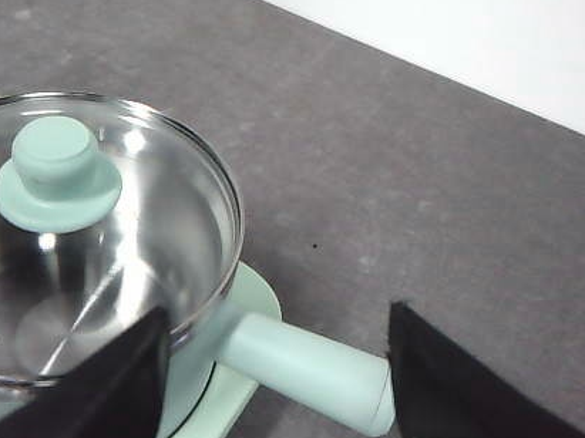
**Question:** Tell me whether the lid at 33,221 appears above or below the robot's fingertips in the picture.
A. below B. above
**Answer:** B.

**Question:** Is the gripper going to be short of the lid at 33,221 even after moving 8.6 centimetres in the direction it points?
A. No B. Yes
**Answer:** B.

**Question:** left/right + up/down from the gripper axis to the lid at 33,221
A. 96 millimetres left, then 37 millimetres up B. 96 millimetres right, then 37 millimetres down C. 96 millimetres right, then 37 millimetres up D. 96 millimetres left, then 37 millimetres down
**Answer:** D.

